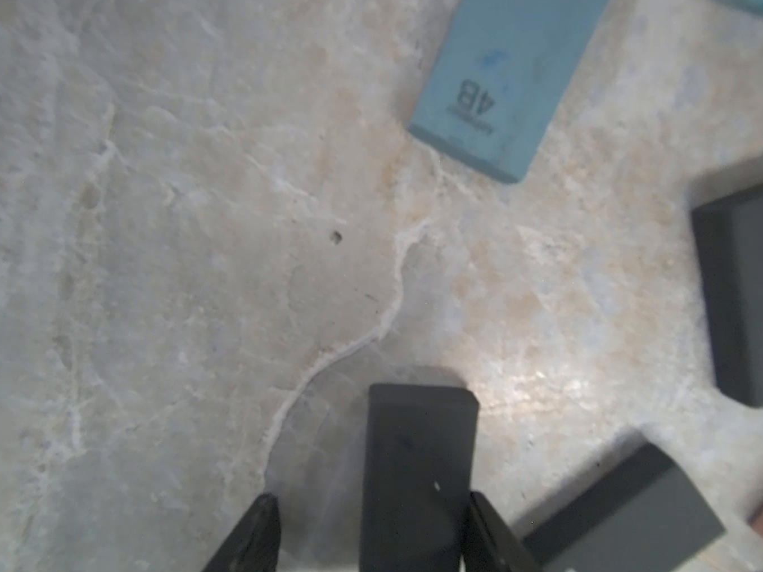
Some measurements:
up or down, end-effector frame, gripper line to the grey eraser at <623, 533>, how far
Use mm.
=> Down 1 mm
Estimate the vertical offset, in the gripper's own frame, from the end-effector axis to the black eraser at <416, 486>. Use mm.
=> Up 13 mm
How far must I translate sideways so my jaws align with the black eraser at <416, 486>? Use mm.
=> Right 10 mm
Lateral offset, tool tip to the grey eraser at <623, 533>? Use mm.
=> Right 60 mm
